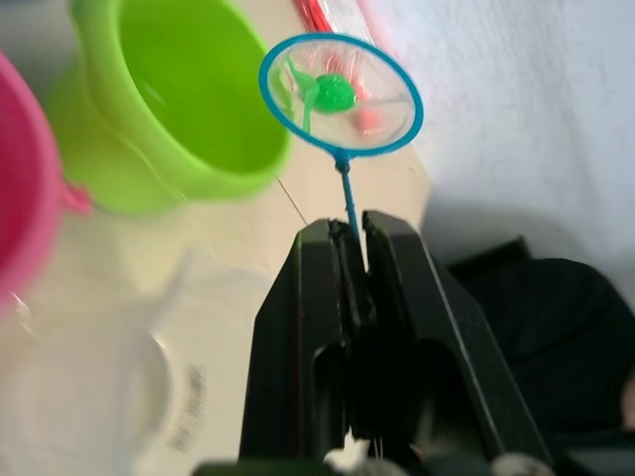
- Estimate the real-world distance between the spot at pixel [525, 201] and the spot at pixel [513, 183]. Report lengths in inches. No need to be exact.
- About 2 inches
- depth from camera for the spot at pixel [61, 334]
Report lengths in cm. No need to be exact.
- About 20 centimeters
